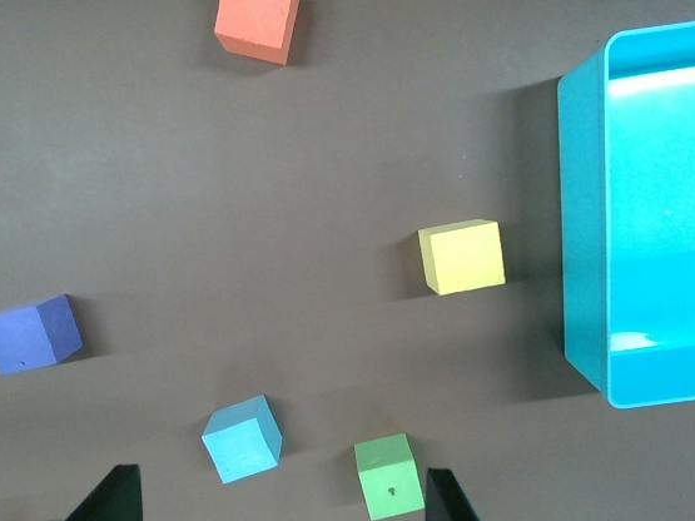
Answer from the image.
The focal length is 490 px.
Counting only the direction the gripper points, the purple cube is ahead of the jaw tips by 12.2 in.
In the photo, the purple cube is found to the left of the gripper.
